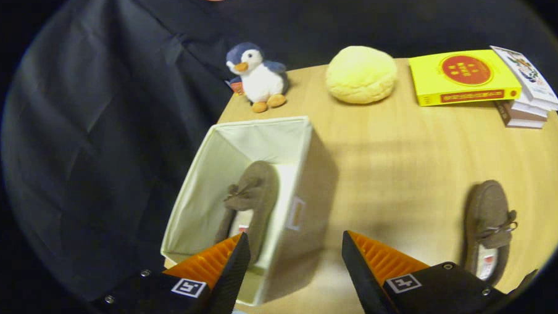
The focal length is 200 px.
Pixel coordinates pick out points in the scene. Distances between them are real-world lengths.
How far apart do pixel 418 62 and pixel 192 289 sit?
23.53 inches

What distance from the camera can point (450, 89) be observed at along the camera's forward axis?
0.274 m

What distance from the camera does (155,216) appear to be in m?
0.703

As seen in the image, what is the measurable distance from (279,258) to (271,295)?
56mm

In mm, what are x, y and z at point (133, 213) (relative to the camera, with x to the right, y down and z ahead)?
(-580, 254, 621)

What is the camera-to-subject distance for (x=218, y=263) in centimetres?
10.0

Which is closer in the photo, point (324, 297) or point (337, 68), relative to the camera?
point (324, 297)

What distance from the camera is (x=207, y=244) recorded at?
1.135 ft

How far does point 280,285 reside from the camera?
0.613ft

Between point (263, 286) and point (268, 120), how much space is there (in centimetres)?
24.4

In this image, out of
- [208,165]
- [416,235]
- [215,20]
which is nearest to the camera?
[416,235]

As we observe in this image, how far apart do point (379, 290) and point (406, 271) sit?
0.077ft

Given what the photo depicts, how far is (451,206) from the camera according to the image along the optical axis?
0.233 m

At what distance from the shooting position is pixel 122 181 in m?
0.604

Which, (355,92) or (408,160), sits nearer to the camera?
(408,160)

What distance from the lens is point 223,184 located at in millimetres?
382

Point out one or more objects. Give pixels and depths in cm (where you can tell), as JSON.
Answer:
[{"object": "open cream fabric storage box", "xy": [297, 171], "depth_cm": 22.0}, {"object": "light wooden tabletop", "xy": [399, 158], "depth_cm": 32.6}, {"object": "round yellow cushion", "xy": [361, 74], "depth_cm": 34.9}, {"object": "plush penguin toy", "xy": [258, 77], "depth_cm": 49.9}, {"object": "bow lace", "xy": [233, 190]}]

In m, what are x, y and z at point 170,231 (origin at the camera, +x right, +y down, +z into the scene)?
(-0.186, 0.144, 0.285)
